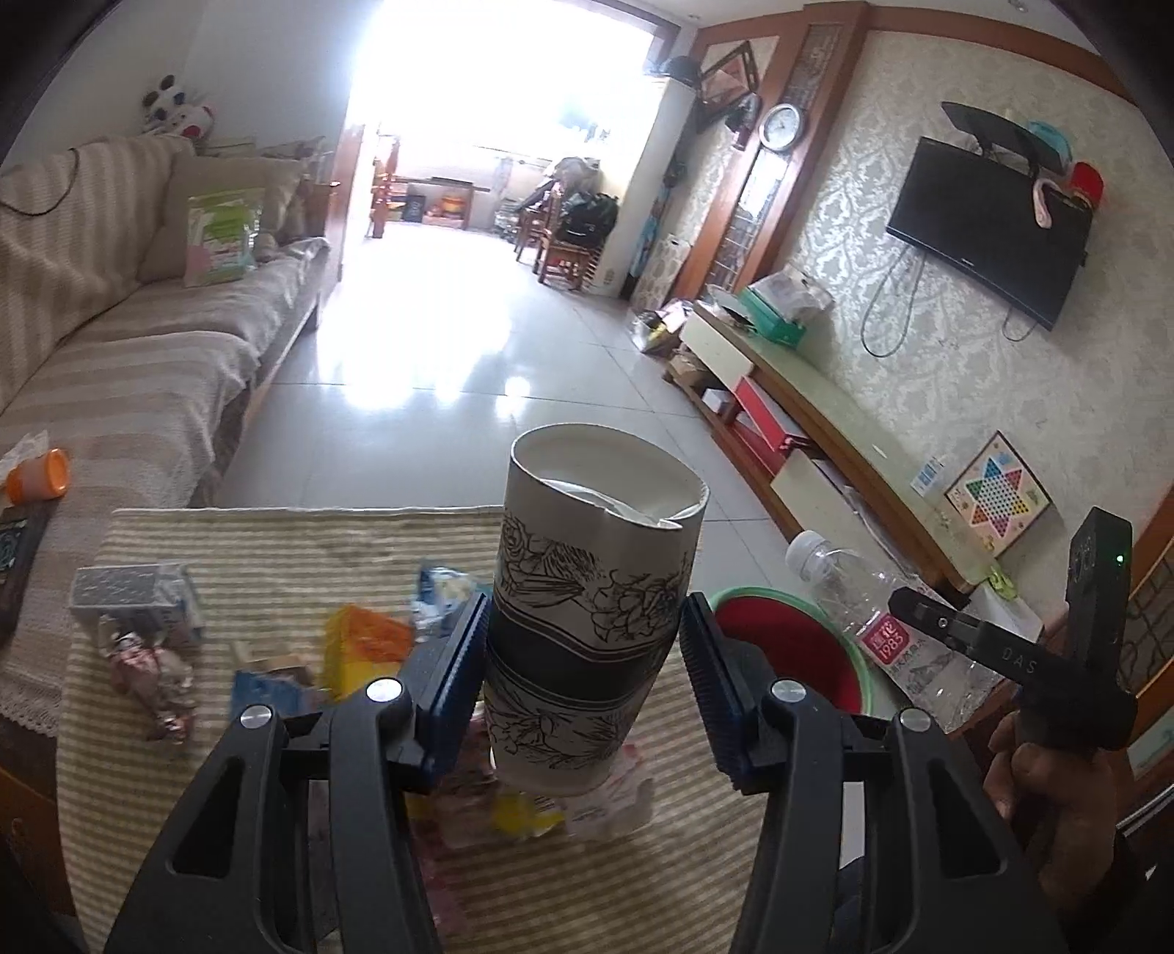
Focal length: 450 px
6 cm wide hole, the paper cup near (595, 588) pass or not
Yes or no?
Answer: Yes
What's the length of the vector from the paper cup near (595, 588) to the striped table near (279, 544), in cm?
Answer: 34.5 cm
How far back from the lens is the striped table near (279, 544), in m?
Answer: 0.313 m
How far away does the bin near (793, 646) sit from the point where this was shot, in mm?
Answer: 516 mm
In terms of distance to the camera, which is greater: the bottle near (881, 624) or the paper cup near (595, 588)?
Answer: The bottle
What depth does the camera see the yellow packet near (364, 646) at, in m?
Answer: 0.235 m
